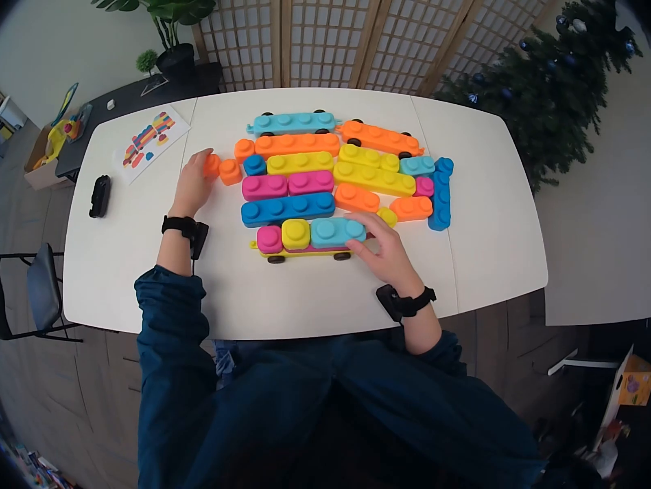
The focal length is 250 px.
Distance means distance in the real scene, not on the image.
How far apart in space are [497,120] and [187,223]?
0.93 m

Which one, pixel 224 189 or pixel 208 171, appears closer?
pixel 208 171

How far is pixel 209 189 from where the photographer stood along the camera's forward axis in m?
0.42

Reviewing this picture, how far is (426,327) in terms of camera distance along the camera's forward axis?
14.72 inches

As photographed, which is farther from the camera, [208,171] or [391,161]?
[391,161]

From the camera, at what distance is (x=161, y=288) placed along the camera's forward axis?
29.1cm

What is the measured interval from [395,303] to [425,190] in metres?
0.25

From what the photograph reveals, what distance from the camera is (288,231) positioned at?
0.38m

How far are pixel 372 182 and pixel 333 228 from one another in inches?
6.42

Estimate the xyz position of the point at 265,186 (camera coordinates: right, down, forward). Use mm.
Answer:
(-113, -108, 452)

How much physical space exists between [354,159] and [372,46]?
85.4 cm

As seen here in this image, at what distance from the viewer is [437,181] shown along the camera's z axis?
505 millimetres

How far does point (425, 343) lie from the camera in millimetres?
370

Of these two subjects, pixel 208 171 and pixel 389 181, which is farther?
pixel 389 181

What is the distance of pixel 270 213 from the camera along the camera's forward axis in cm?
44.6

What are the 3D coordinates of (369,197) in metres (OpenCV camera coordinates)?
(0.084, -0.089, 0.470)

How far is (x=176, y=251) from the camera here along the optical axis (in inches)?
13.37

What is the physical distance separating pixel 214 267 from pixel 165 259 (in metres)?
0.13

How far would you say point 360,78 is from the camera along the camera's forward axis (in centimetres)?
108.8

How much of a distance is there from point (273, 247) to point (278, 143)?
21.8cm

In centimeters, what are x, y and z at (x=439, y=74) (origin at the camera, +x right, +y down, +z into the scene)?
(62.1, -90.9, 101.5)
